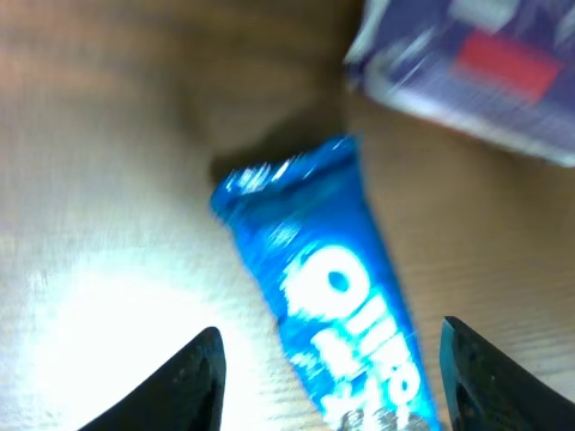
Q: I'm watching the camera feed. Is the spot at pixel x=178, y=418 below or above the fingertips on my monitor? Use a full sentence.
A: In the shot, the spot at pixel x=178, y=418 is below the fingertips.
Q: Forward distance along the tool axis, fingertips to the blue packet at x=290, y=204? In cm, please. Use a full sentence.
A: Only counting the approach direction, the blue packet at x=290, y=204 is forward of the fingertip plane by 6 cm.
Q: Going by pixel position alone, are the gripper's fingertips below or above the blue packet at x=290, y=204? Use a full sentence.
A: The gripper's fingertips appear below the blue packet at x=290, y=204 in the picture.
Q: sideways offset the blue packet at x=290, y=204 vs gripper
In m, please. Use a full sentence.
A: Seen from the wrist camera, the blue packet at x=290, y=204 is offset from the fingertips by 0.01 m left.
